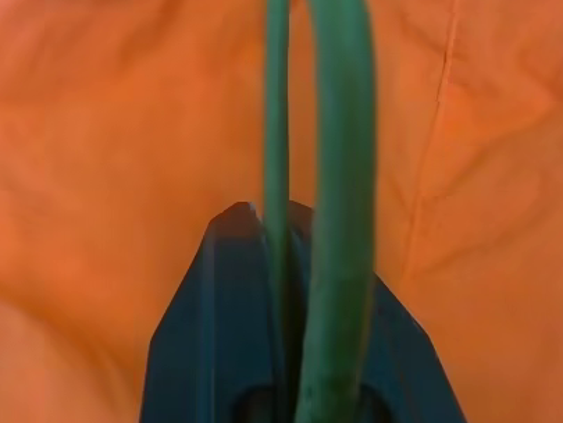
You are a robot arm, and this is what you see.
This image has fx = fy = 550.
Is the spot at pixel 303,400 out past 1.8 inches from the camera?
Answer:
yes
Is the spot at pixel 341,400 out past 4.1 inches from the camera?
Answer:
no
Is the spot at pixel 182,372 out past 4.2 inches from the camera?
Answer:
no
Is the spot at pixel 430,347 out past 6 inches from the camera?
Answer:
no
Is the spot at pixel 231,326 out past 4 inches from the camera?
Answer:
no
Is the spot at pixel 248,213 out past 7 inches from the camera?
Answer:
no
